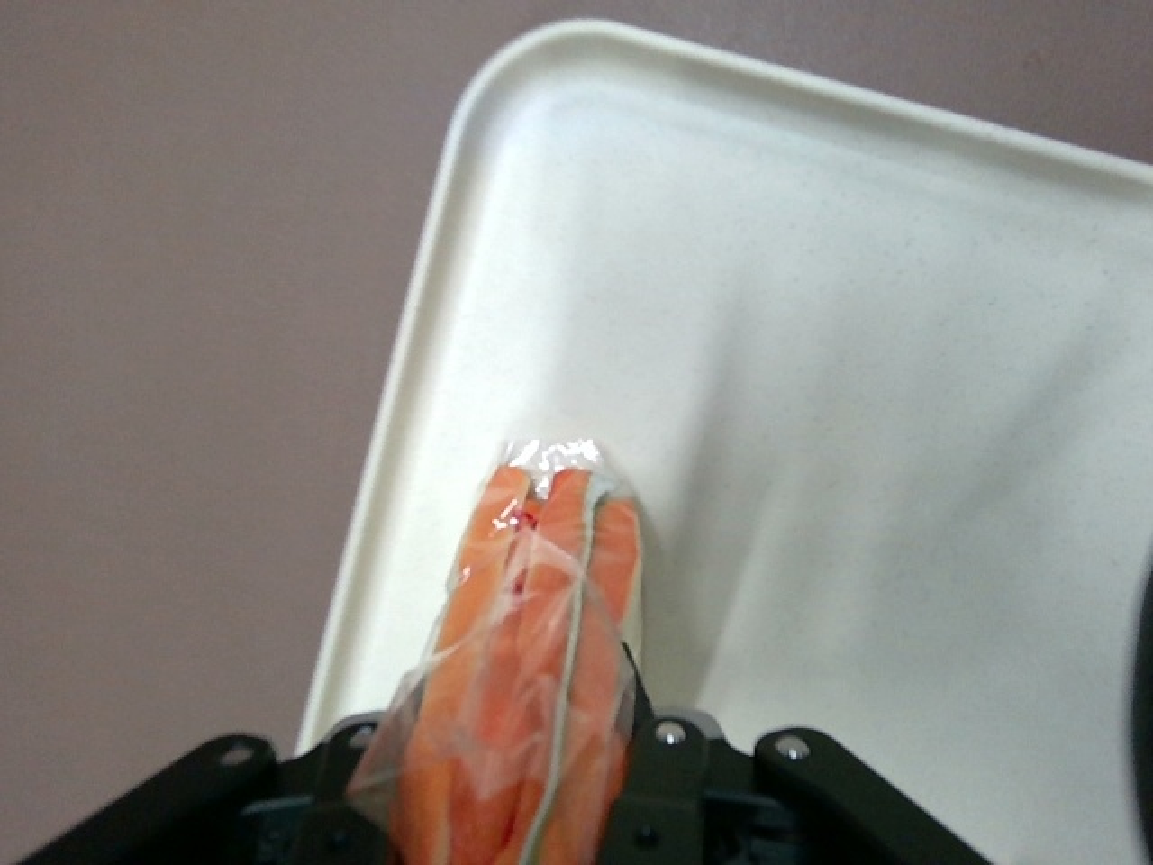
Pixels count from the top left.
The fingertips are 5 centimeters off the tabletop.
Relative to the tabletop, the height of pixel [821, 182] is 0 centimeters.
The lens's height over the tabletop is 18 centimeters.
